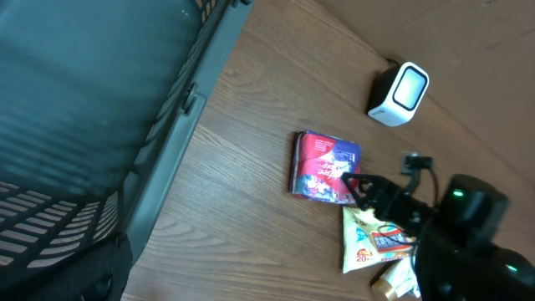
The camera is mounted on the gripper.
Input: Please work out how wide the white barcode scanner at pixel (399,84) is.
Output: 4.4 in.
